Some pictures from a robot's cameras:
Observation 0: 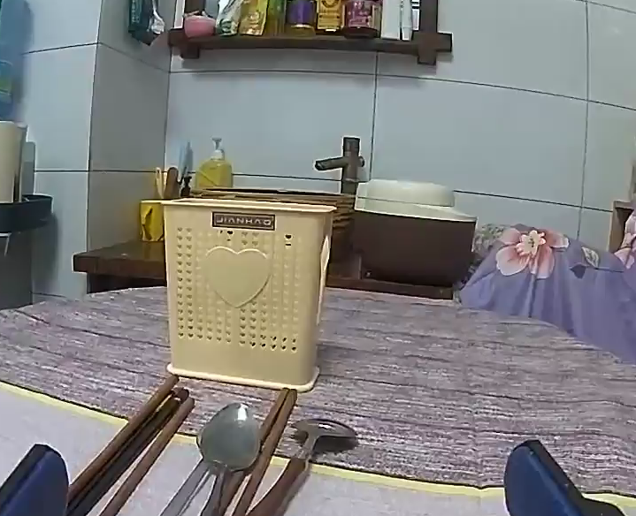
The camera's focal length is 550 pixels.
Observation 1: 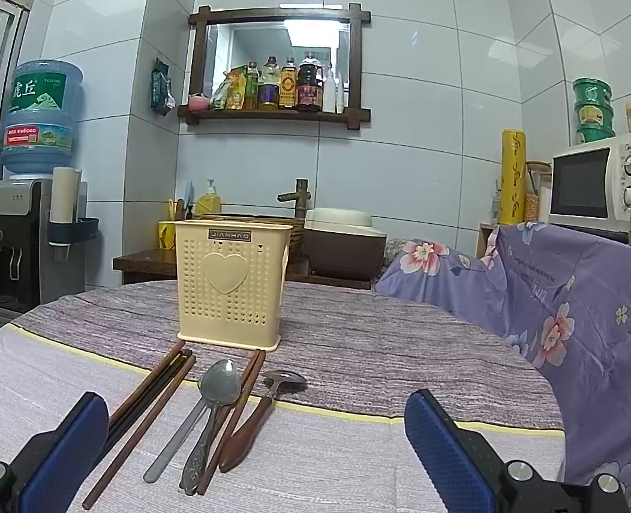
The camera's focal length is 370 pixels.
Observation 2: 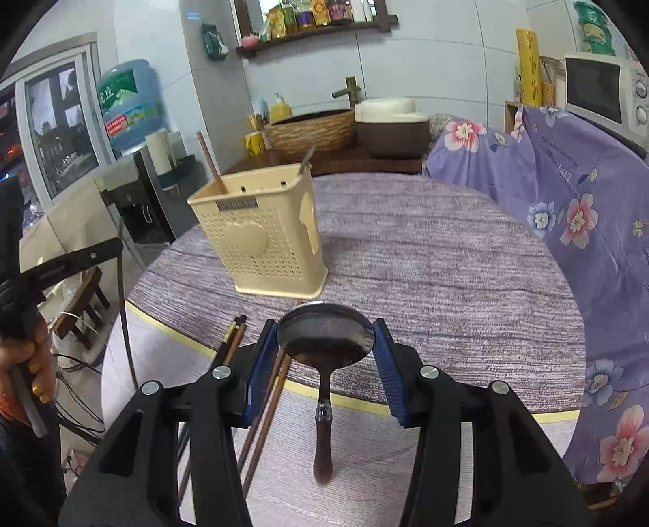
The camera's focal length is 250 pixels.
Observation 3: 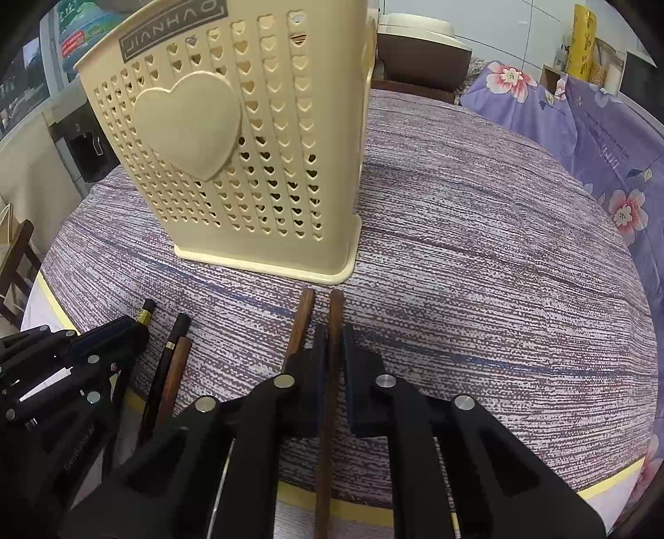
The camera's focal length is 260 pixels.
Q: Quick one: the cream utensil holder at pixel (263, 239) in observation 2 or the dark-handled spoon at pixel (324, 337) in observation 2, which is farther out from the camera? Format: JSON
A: {"value": "cream utensil holder"}
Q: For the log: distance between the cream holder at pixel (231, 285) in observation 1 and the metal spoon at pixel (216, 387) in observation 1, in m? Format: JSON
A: {"value_m": 0.15}
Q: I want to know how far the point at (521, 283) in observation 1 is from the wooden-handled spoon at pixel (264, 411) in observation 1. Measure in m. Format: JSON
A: {"value_m": 0.98}
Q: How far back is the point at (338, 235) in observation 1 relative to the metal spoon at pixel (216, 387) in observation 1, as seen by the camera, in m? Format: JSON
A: {"value_m": 0.66}
